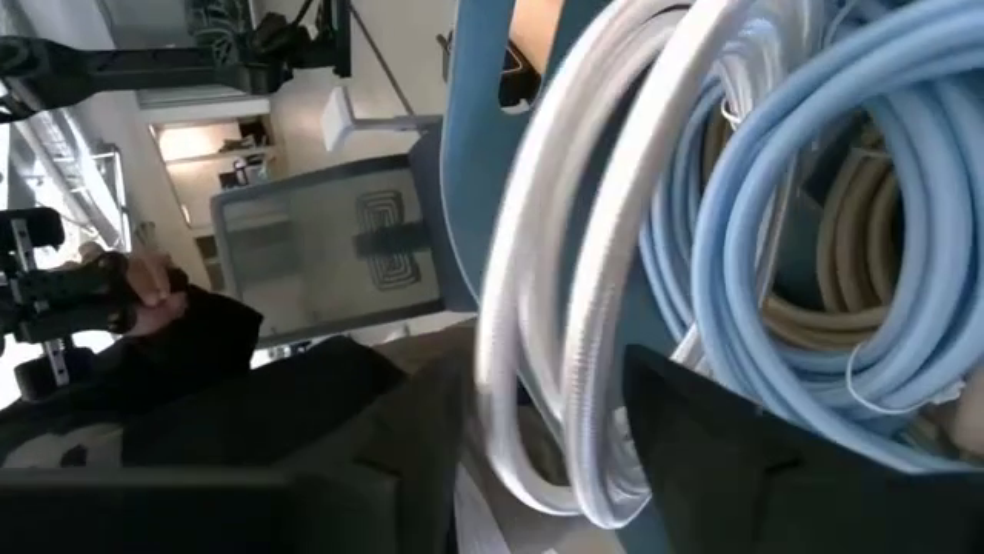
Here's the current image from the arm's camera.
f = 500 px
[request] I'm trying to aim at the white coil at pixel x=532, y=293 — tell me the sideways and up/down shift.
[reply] 0.2 centimeters left and 1.7 centimeters up to line up with the white coil at pixel x=532, y=293.
